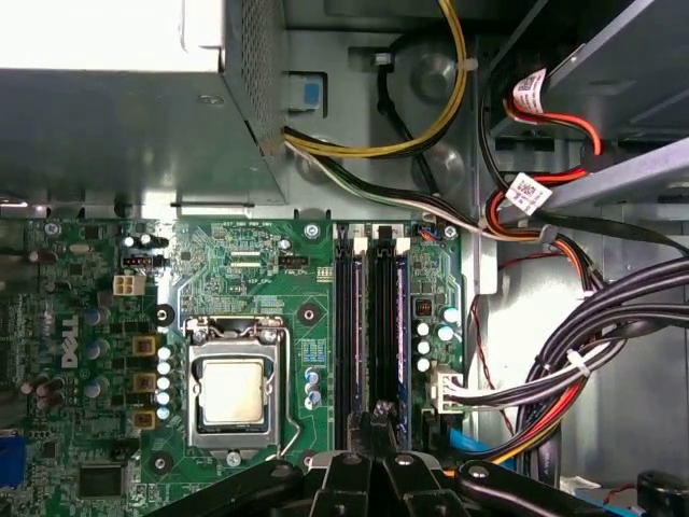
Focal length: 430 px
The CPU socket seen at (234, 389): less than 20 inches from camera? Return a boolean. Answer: True
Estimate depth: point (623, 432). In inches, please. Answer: 9.7
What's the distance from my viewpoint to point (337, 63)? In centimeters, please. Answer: 23.9
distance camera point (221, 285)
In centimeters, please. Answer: 22.0
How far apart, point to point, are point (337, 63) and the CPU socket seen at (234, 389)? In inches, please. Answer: 7.3
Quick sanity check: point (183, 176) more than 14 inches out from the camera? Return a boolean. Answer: False
